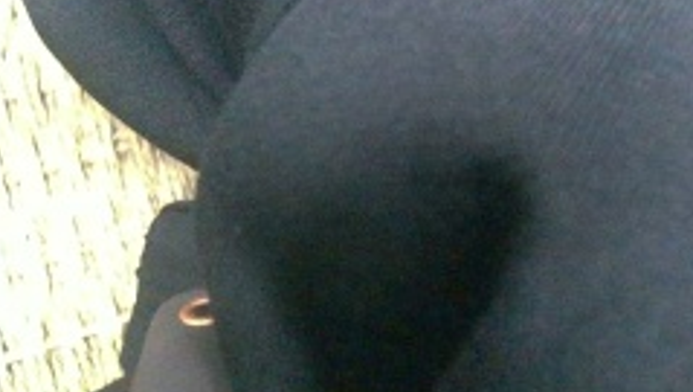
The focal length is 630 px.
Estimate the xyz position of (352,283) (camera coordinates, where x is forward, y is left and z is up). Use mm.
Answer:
(68, -1, -9)

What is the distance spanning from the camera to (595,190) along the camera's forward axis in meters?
0.056

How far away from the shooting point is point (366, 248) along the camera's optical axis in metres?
0.066

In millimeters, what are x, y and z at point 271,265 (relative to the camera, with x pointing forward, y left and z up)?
(72, 8, -8)

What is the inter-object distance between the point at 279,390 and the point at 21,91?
0.147 m

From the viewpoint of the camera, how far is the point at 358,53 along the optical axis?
64 millimetres

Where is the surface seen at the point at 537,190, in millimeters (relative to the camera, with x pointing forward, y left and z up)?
(58, -18, 1)

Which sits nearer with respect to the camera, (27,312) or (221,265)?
(221,265)

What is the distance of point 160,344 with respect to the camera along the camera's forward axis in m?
0.085

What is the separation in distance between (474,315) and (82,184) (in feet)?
0.479

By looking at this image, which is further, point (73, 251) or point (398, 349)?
point (73, 251)

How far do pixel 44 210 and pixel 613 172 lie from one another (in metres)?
0.163

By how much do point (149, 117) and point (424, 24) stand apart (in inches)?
4.78

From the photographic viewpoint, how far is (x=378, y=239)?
66mm

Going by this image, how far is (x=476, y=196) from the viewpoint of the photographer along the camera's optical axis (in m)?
0.061

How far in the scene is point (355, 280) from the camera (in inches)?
2.68

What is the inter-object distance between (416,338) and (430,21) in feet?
0.108

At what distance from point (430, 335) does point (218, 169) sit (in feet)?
0.100

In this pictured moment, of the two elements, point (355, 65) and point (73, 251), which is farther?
point (73, 251)

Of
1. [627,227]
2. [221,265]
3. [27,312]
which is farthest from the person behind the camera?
[27,312]

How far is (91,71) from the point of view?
16.9 cm

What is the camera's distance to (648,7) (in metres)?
0.058

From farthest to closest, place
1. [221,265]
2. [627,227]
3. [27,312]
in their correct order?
[27,312] → [221,265] → [627,227]
